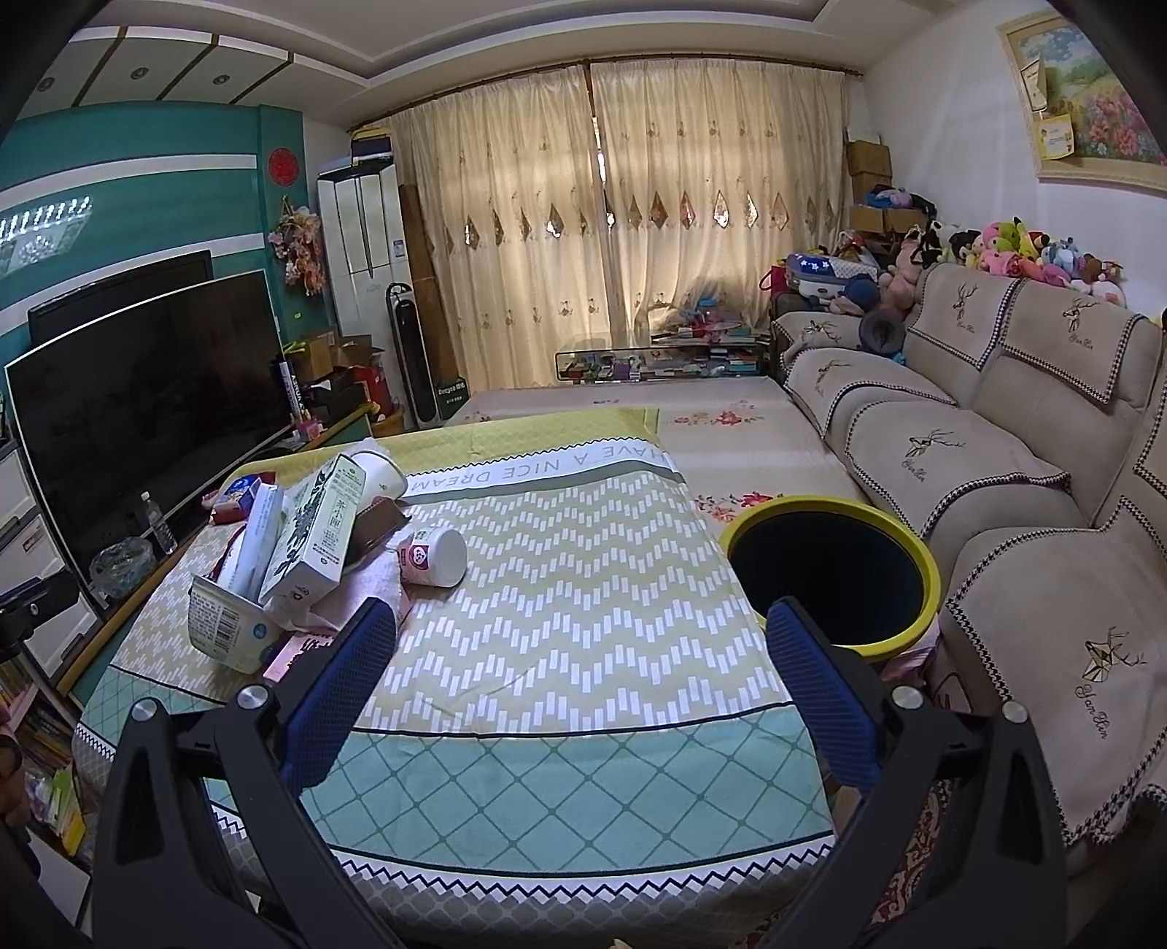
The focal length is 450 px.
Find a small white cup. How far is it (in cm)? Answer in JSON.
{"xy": [433, 556], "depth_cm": 30.7}
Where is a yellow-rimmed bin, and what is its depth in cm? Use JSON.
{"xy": [832, 576], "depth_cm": 46.9}
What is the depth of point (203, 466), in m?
1.462
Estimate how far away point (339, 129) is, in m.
2.173
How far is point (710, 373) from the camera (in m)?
2.482
